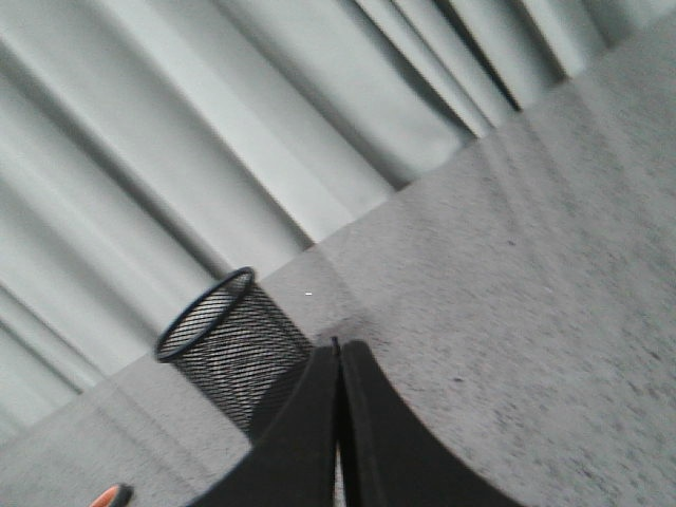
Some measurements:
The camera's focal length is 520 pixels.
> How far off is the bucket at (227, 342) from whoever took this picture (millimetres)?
331 millimetres.
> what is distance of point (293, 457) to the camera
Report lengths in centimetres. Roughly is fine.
7 centimetres.
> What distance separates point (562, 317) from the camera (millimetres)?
270 millimetres.
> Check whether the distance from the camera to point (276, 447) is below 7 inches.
Yes.
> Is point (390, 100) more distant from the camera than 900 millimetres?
No.
